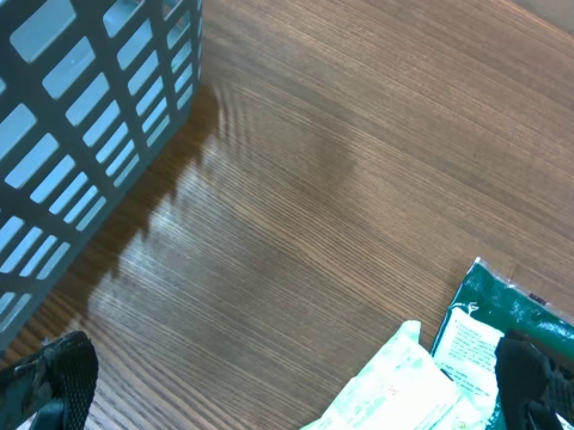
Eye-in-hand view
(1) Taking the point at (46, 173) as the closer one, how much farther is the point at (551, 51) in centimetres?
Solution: ~22.1 cm
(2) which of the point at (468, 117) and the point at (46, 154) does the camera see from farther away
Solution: the point at (468, 117)
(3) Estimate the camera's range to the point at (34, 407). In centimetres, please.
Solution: ~7.4 cm
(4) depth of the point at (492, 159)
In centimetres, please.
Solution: ~36.1 cm
